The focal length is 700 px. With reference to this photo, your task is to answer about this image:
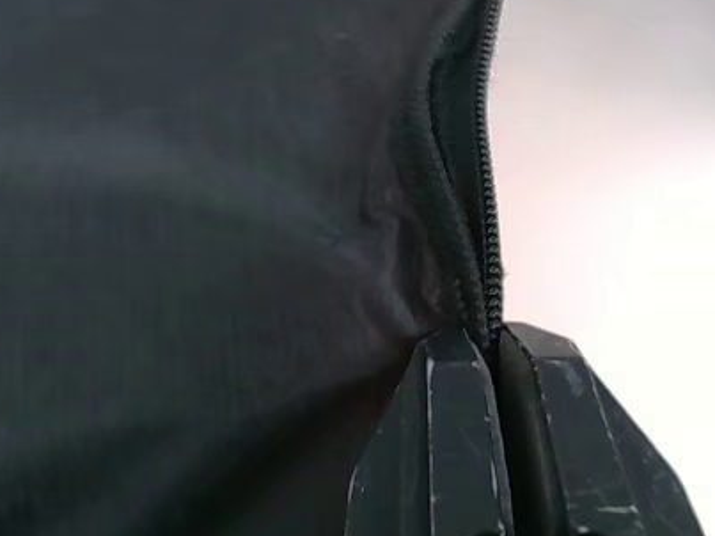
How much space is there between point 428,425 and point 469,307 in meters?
0.03

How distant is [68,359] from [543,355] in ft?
0.25

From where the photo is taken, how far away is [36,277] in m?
0.12

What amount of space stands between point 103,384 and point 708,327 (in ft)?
0.43

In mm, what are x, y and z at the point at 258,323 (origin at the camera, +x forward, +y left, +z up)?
(115, 16, -9)

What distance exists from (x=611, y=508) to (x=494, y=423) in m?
0.01

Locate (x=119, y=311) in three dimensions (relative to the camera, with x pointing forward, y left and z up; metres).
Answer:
(0.119, 0.039, -0.007)

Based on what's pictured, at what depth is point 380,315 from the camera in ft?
0.36

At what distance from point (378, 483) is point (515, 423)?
1.7 centimetres

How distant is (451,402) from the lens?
7.1 centimetres

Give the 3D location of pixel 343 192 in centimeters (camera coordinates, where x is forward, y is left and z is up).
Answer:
(12.7, 0.2, 1.3)

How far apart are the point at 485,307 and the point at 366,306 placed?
0.03 meters

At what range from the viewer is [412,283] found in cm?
11.2

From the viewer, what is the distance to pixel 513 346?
0.277 feet

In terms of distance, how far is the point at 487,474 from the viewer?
0.06m

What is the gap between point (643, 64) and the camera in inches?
8.62

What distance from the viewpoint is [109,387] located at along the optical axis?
11.2 cm

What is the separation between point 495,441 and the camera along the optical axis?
6.7 cm
